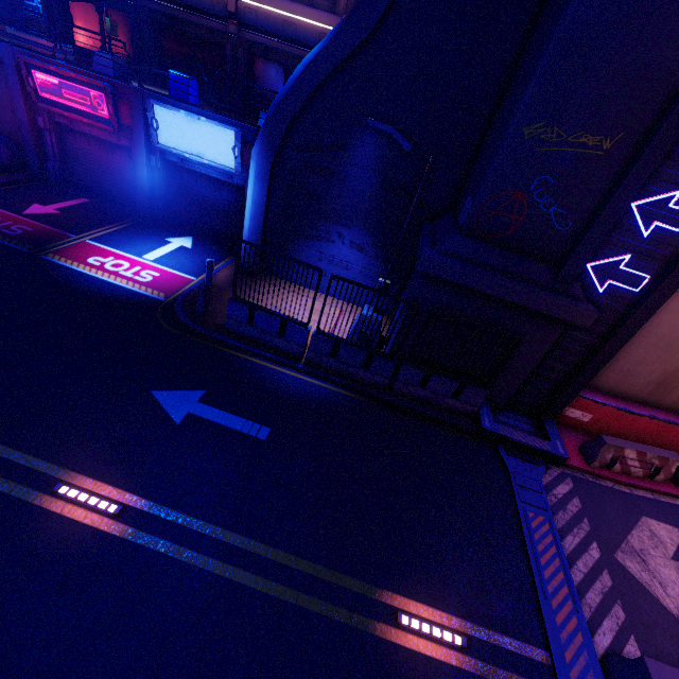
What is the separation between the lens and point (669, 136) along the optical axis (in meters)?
6.50

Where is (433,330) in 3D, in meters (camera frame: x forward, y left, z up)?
(9.58, -2.65, 0.25)

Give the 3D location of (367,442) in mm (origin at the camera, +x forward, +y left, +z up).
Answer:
(8453, -700, -2576)

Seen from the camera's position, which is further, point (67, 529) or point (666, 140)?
point (666, 140)

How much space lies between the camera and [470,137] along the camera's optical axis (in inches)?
388

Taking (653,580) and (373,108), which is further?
(373,108)

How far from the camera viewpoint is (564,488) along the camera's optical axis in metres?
8.97

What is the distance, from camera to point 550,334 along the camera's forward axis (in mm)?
8914

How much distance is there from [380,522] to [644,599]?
5.79 meters

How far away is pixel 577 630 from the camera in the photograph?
620cm

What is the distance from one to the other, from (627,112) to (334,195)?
7.58m

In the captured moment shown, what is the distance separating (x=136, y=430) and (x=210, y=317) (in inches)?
167

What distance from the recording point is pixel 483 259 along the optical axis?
8391mm

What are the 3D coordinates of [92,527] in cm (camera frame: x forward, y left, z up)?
(557, 405, -309)

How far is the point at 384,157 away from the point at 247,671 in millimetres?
12141

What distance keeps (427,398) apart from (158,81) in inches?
788

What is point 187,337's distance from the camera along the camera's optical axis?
32.0 feet

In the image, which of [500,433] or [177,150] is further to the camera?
[177,150]

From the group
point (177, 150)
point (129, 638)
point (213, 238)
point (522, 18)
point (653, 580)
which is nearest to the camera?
point (129, 638)

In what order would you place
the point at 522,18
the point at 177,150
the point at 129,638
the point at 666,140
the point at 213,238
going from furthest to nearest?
the point at 213,238 > the point at 177,150 > the point at 522,18 > the point at 666,140 > the point at 129,638

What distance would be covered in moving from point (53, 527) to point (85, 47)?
2412 cm

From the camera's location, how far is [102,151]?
15.0 meters

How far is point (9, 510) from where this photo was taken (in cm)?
546
